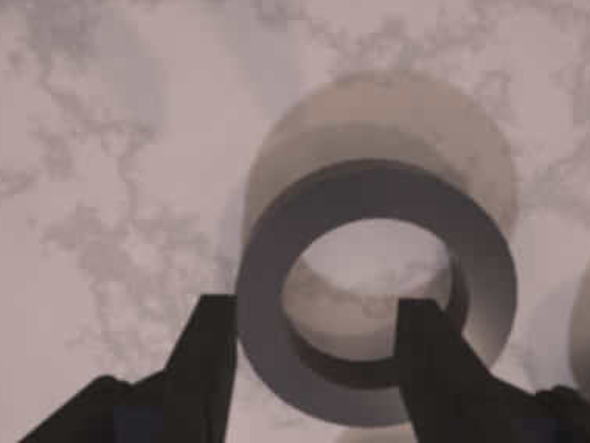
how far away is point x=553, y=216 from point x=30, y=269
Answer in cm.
About 22.9 cm.
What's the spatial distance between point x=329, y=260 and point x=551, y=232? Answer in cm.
About 9.6 cm.
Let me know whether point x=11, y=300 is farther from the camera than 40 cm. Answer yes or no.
No.
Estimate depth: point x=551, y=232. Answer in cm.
About 23.5 cm.
